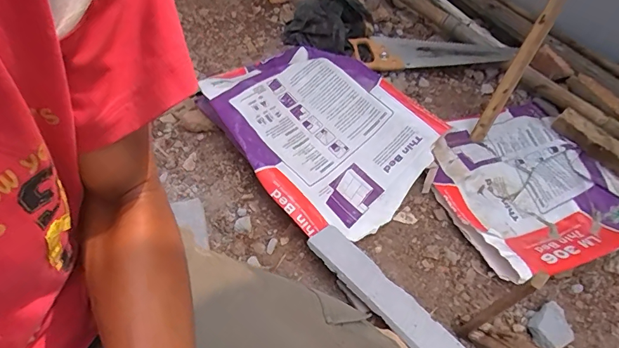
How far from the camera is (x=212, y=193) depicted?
0.895m

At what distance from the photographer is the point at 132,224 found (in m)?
0.321

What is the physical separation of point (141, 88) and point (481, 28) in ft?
3.802

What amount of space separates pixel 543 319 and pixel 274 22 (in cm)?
98.7

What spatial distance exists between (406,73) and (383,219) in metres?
0.470

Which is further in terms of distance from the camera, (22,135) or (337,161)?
(337,161)

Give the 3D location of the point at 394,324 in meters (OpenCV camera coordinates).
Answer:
(0.144, 0.256, 0.697)

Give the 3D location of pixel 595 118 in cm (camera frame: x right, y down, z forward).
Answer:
(68.4, -13.3, 97.3)

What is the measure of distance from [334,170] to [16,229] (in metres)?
0.690

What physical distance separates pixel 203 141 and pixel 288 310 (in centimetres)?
57.7

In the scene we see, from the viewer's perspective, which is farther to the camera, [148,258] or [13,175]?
[148,258]

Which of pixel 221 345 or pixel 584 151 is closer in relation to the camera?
pixel 221 345

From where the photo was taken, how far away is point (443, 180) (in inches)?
35.89

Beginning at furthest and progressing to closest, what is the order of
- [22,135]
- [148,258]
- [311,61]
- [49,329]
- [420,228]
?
[311,61]
[420,228]
[49,329]
[148,258]
[22,135]

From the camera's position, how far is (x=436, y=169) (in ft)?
2.958

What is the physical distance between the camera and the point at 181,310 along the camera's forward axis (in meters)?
0.306

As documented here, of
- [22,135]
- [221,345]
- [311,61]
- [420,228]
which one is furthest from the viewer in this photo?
[311,61]

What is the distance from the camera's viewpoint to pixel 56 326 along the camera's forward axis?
15.48 inches

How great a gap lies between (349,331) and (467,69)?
85.9 cm

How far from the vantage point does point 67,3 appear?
0.687ft

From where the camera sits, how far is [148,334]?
28.2 cm

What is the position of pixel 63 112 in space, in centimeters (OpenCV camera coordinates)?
(-14.5, -3.6, 24.4)

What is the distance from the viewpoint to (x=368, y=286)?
28.32 inches
